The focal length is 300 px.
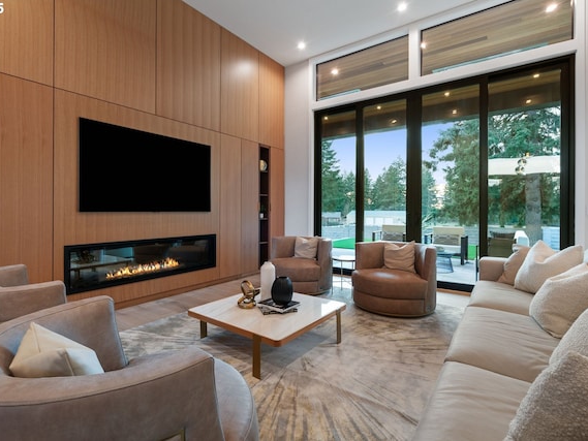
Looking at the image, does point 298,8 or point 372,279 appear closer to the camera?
point 372,279

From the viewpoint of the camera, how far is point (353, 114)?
5380mm

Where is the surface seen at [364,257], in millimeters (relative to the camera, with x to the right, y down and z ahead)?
(851, 450, 3681)

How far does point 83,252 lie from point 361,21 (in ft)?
15.9

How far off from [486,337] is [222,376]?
55.1 inches

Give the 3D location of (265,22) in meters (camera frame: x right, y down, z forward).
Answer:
(-0.44, -2.99, 4.52)

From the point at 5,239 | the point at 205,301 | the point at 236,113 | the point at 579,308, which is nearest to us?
the point at 579,308

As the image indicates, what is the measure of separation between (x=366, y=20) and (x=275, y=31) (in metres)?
1.40

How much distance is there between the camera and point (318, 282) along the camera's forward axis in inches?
154

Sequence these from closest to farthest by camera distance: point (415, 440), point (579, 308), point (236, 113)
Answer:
1. point (415, 440)
2. point (579, 308)
3. point (236, 113)

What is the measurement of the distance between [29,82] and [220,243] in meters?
2.85

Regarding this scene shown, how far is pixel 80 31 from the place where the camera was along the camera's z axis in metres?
3.11

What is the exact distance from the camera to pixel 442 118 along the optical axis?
14.7 feet

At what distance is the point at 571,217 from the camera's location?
143 inches

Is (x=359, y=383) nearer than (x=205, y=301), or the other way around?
(x=359, y=383)

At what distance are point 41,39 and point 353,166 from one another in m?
4.38

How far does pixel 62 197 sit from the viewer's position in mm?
2997

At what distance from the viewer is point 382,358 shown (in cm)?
231

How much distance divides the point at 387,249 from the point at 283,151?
315 centimetres

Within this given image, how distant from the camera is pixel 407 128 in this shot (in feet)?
15.6

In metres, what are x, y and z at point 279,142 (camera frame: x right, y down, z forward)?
(-0.29, -1.53, 5.85)

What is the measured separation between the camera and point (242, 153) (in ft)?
16.5
